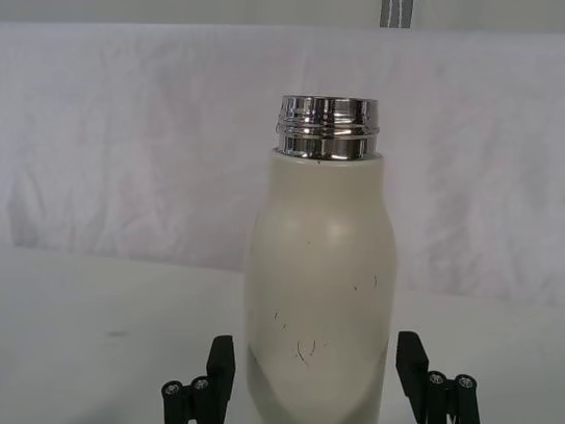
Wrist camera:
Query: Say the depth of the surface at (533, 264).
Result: Maybe 51.3 cm.
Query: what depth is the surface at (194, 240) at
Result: Somewhere near 60.7 cm.
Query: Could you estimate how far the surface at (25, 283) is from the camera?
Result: Looks like 49.1 cm.
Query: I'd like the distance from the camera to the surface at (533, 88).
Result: The surface at (533, 88) sits about 46.3 cm away.
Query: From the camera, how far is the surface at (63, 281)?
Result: 49.8 cm, roughly.
